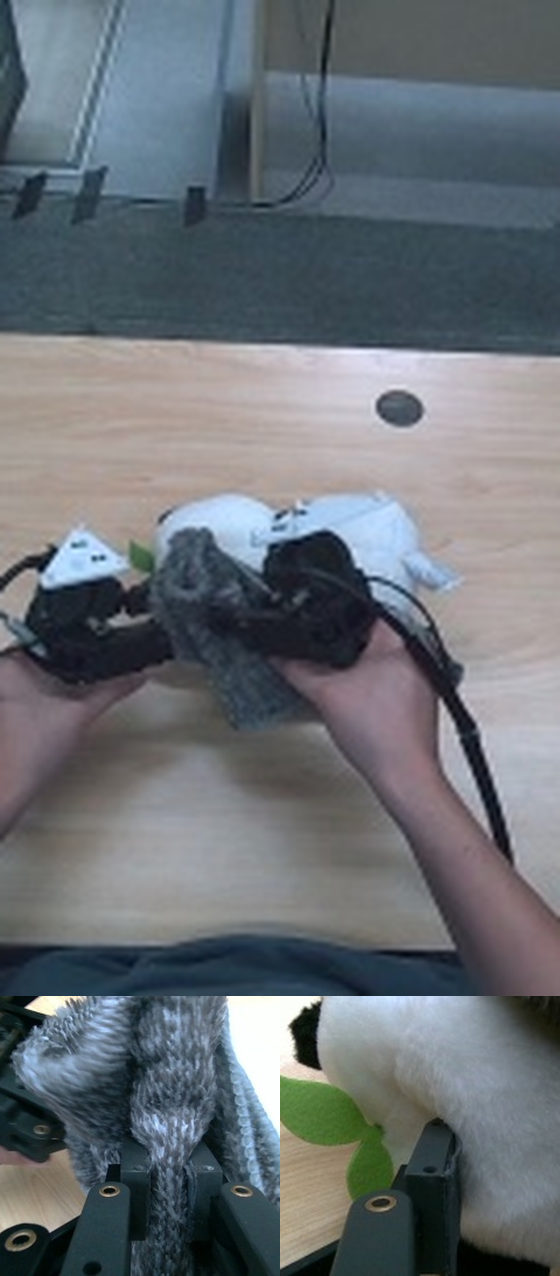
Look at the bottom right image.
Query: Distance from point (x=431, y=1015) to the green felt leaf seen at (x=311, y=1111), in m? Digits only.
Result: 0.049
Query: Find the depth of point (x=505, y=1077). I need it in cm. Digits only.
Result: 9.3
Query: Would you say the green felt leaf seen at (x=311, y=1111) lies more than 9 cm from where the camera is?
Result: yes
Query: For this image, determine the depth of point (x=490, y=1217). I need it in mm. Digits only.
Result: 90
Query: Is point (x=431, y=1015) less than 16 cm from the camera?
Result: yes
